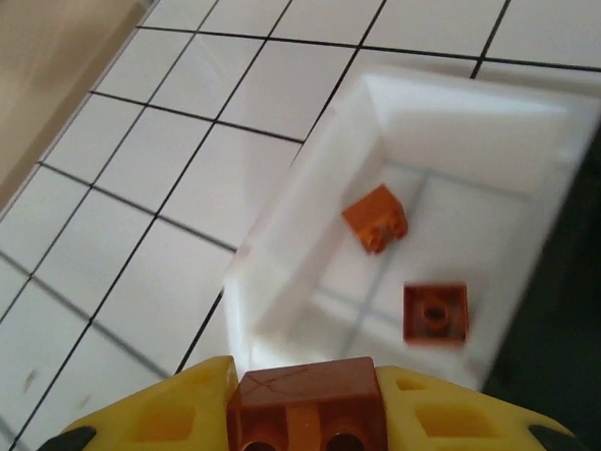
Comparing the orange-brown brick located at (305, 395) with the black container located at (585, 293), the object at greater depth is the black container.
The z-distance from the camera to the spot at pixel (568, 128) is 0.17m.
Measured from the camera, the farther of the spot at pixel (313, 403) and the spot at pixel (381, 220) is the spot at pixel (381, 220).
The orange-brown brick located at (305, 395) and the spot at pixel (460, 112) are 0.18m apart.
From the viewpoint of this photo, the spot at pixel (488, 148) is 0.21m away.
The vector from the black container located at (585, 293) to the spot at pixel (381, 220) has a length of 0.11m.
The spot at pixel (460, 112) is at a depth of 0.20m.
